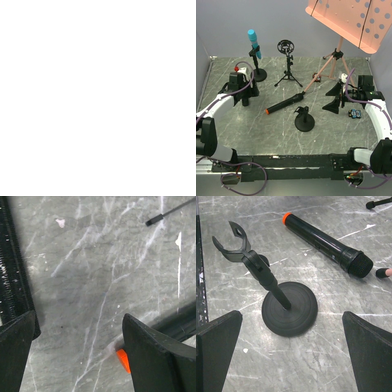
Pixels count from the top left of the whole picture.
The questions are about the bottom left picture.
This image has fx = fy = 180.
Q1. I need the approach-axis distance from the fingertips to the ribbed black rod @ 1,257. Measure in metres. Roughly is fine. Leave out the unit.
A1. 0.06

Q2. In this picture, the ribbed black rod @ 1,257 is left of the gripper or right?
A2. left

